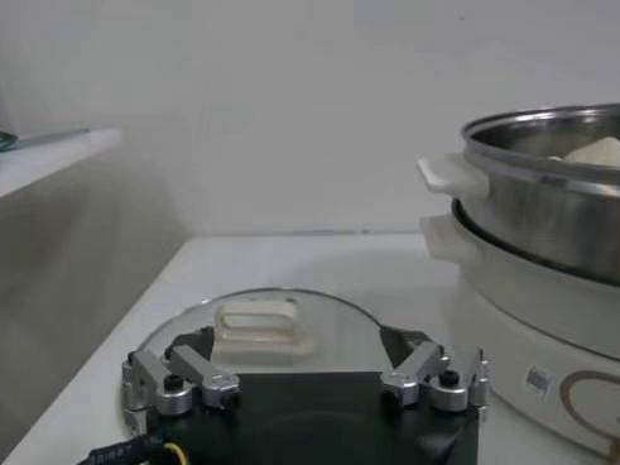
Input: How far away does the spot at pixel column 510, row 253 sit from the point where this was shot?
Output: 31.4 centimeters
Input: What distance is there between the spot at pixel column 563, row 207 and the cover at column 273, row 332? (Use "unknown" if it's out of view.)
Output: 26.7 centimeters
